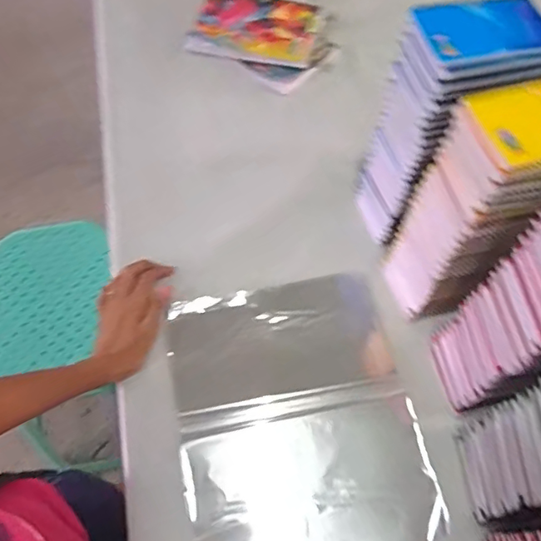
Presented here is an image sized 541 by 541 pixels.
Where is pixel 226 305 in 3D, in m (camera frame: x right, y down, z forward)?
(-0.053, 0.042, 0.641)

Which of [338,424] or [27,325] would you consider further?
[27,325]

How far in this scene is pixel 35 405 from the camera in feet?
1.70

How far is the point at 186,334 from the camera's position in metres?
0.62

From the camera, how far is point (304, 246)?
0.69 meters

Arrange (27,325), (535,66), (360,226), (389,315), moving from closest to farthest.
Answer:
(535,66), (389,315), (360,226), (27,325)

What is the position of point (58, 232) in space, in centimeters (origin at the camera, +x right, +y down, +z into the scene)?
(-38.0, -6.8, 95.8)

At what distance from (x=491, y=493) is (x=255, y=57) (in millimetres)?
686

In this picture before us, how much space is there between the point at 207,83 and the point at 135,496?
585 millimetres

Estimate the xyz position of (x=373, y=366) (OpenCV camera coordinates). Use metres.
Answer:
(0.121, 0.113, 0.606)

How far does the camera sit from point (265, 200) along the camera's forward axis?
2.384ft

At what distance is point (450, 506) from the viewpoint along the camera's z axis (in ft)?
1.76

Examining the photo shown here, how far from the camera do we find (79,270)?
926 millimetres

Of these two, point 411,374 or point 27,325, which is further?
point 27,325

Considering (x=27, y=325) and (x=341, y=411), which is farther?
(x=27, y=325)

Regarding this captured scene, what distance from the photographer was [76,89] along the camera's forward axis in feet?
6.60

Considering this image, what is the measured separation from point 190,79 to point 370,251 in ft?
1.27

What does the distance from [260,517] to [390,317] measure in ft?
0.88

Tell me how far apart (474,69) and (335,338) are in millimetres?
324

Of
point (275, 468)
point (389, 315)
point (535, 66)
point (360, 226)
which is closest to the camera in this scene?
point (535, 66)

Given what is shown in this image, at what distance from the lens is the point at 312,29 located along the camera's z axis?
840 mm

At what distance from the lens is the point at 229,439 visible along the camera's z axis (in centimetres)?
56.5

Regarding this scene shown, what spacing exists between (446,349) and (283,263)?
0.759ft
